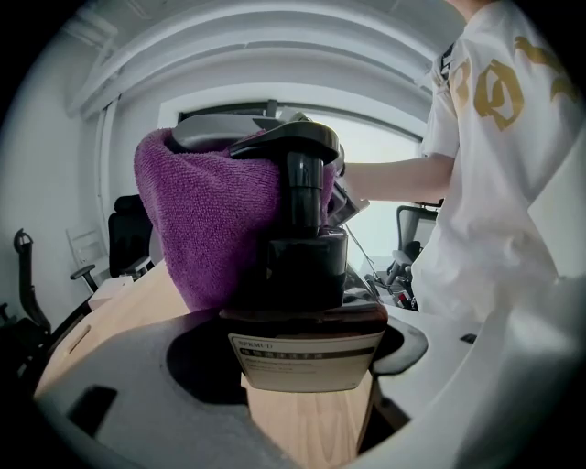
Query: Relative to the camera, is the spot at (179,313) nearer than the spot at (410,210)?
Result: yes
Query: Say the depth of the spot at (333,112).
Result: 38.7 inches
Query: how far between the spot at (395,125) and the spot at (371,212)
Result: 37.4 inches
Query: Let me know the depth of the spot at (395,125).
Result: 39.8 inches
